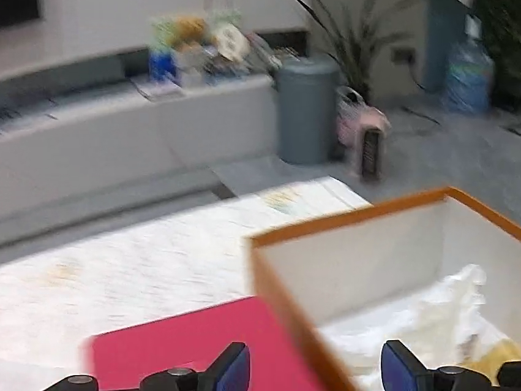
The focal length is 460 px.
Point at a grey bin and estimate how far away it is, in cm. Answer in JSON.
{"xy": [305, 80], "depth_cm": 156.9}
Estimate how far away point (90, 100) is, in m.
1.567
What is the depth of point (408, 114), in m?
2.318
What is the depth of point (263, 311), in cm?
26.0
